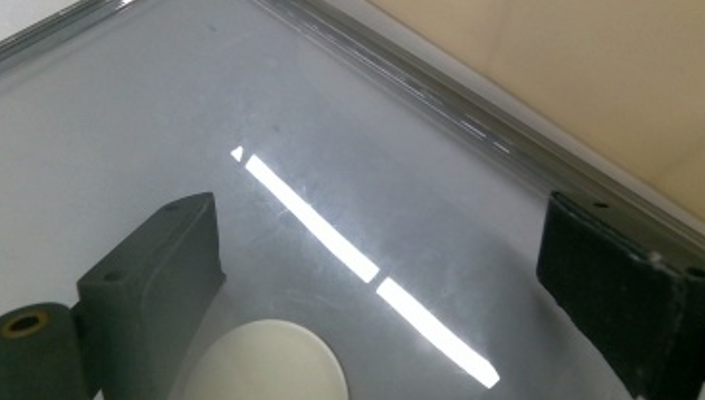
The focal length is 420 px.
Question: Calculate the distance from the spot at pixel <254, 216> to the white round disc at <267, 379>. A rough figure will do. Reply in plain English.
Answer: Around 4 cm, point to point.

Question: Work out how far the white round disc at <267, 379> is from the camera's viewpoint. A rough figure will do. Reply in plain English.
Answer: Around 9 cm.

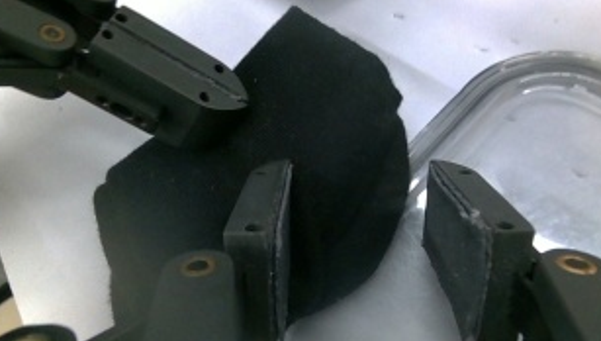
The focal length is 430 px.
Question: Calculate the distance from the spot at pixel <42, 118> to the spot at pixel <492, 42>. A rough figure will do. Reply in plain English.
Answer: Around 20 cm, point to point.

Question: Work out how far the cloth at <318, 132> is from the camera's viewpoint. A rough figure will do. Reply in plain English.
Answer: Around 12 cm.

